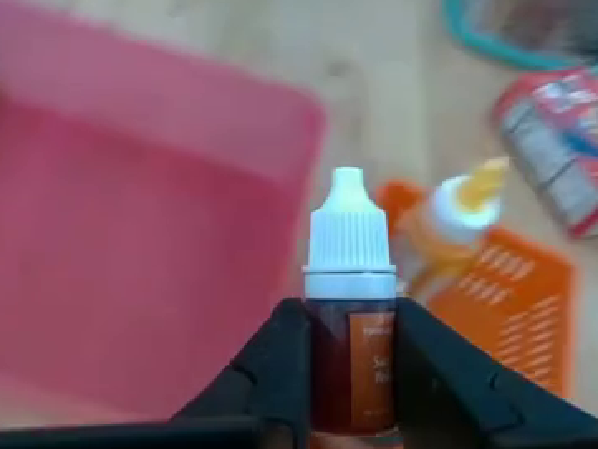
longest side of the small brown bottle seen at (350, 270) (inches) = 1.9
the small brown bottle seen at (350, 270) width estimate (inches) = 0.6
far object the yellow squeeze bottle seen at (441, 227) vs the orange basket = orange basket
